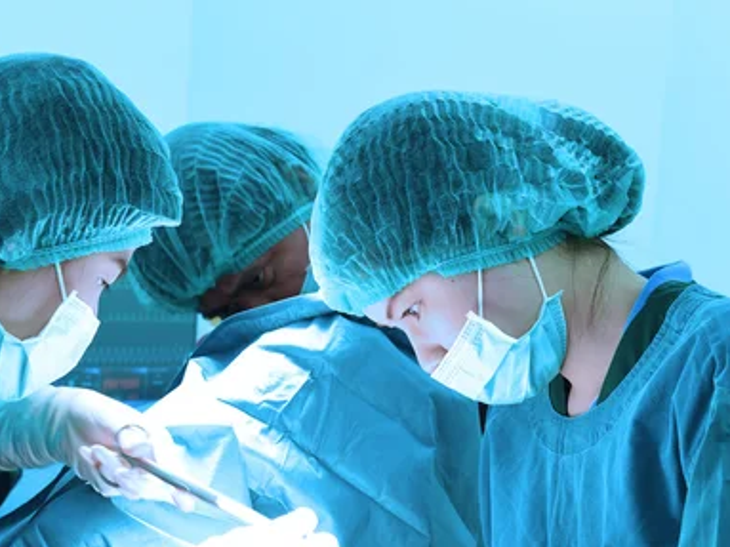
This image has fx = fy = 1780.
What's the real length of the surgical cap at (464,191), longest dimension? 27 cm
